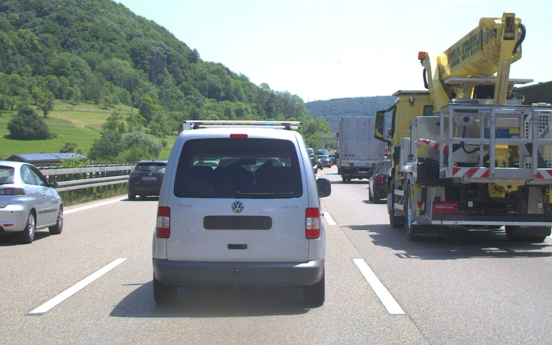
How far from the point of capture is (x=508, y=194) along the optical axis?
18276 millimetres

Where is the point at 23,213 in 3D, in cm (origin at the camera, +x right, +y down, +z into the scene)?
(-422, 67, 1905)

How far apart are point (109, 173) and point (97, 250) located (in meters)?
27.6

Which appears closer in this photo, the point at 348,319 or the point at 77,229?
the point at 348,319

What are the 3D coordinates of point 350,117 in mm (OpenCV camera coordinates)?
(4322, -3178, 65891)

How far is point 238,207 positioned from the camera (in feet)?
35.1

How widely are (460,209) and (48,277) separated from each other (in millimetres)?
7979

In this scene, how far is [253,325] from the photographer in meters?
10.4

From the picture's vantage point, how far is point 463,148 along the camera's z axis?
56.6 feet

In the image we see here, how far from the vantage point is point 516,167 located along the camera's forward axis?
18.0m

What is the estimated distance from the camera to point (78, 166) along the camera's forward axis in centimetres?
4386

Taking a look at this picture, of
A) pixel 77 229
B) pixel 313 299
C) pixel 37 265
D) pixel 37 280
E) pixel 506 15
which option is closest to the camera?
pixel 313 299

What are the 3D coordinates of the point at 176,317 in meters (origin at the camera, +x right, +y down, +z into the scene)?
(-0.94, 1.36, 10.79)

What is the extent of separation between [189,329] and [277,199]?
4.83 feet

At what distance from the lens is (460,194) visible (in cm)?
1926

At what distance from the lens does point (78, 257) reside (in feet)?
55.7

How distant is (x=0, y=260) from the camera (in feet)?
54.1

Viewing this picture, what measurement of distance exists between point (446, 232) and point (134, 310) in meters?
9.37

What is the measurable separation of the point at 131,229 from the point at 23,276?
29.6 ft

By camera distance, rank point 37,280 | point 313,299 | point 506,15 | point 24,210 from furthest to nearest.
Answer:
1. point 24,210
2. point 506,15
3. point 37,280
4. point 313,299

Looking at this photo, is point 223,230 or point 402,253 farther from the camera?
point 402,253

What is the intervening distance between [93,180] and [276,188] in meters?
29.7

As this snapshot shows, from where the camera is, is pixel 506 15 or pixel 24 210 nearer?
pixel 506 15
